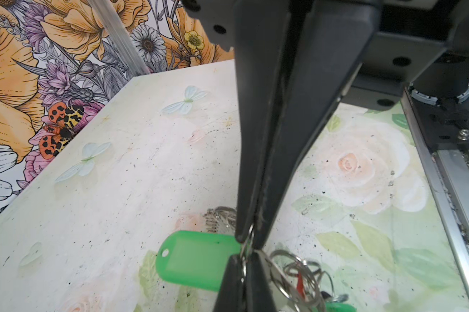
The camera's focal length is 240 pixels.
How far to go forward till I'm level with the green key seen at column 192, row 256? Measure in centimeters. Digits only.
1.1
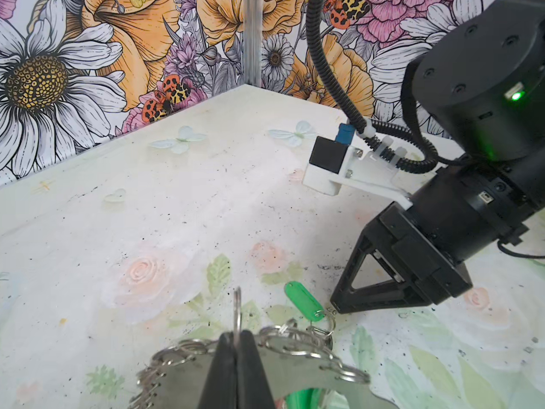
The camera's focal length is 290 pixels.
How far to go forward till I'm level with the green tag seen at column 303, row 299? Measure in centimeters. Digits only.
16.2
